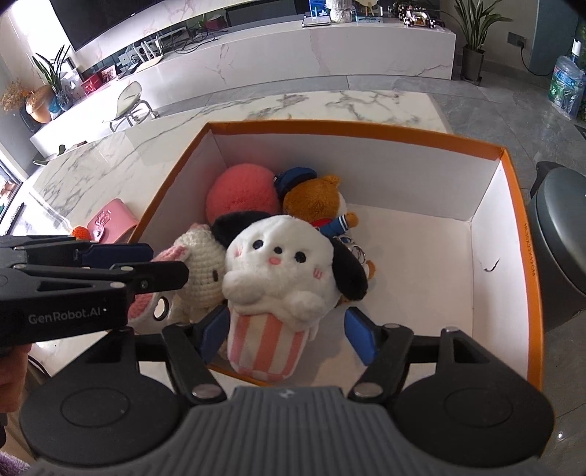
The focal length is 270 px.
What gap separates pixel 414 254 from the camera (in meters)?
0.262

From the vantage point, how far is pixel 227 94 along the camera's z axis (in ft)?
4.513

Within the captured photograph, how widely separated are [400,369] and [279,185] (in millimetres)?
221

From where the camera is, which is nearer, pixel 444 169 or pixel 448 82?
pixel 444 169

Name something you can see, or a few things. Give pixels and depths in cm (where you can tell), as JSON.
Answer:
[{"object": "white plush dog", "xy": [278, 267], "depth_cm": 15.9}, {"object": "grey seat", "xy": [560, 238]}]

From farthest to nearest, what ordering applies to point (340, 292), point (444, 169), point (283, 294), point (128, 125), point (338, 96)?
point (128, 125)
point (338, 96)
point (444, 169)
point (340, 292)
point (283, 294)

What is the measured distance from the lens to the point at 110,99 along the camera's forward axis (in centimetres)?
139.4

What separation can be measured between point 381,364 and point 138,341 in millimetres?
78

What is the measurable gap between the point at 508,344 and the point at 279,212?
22.9 centimetres

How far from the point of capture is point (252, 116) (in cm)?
45.3

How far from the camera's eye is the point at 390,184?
0.850 feet

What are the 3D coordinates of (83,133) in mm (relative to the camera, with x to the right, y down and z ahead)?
(-1647, -911, 1611)

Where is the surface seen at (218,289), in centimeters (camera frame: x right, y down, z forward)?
(-5.0, 3.1, 19.3)

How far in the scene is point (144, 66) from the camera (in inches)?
50.08

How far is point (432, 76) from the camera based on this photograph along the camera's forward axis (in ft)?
3.800

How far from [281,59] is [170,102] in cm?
76.3

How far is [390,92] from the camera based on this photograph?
1.410 feet

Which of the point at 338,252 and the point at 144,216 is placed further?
the point at 144,216
